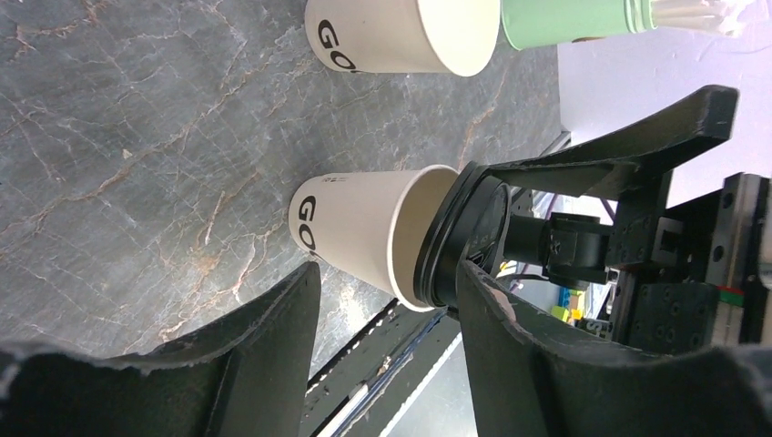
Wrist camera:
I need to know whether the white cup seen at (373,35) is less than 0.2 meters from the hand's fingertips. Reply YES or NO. YES
